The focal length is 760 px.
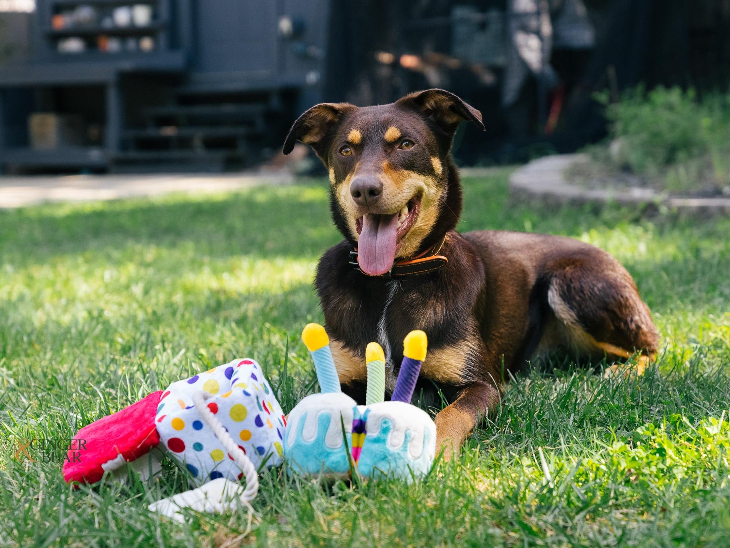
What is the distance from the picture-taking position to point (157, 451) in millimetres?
2116

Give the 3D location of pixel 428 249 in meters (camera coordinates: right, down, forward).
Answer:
(0.23, -0.09, 2.78)

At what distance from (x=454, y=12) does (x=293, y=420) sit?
33.0ft

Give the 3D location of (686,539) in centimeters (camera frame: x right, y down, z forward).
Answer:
(71, 59, 170)

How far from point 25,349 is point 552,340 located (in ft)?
8.01

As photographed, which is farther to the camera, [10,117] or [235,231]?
[10,117]

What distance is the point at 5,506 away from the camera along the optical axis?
2.00 metres

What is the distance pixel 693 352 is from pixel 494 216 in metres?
3.38

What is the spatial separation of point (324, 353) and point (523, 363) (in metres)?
1.35

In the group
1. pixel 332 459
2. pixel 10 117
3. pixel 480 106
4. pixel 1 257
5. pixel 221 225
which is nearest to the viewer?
pixel 332 459

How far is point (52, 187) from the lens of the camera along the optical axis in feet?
39.9

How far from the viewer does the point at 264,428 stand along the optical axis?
6.81 feet

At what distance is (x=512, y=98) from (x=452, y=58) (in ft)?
3.52

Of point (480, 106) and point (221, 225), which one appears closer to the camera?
point (221, 225)

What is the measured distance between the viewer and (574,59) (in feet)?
39.7

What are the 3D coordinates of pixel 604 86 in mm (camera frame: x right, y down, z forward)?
(3151, -2472, 10032)

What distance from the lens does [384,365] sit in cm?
240

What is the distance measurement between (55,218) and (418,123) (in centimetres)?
656

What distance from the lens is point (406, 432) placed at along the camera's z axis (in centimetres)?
199

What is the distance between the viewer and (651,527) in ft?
5.80

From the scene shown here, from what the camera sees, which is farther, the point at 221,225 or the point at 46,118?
the point at 46,118

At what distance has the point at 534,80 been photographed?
11146 millimetres

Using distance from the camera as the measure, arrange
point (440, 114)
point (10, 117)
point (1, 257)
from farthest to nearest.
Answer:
point (10, 117) → point (1, 257) → point (440, 114)
